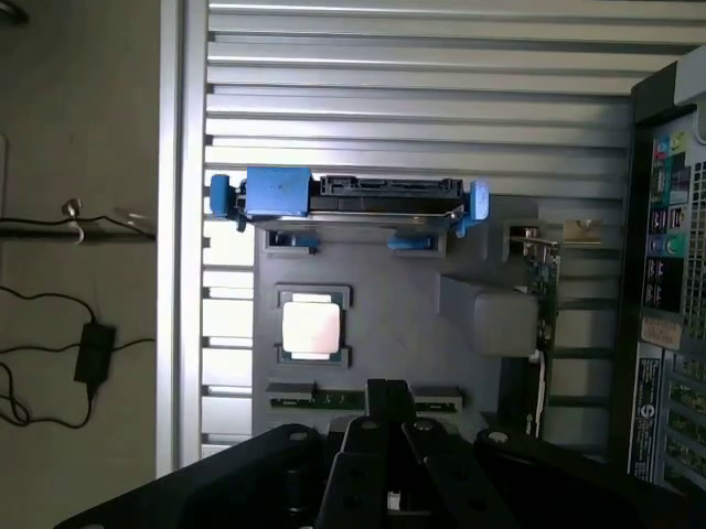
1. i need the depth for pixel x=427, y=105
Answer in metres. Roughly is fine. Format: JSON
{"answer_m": 0.34}
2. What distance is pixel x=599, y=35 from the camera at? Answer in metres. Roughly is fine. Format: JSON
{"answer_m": 0.33}
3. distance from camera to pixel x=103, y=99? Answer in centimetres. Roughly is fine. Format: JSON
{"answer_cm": 118}
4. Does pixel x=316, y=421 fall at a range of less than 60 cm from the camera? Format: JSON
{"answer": true}
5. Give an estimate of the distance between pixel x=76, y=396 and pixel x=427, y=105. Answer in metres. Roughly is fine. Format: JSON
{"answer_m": 1.29}
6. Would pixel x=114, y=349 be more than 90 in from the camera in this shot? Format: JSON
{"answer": false}
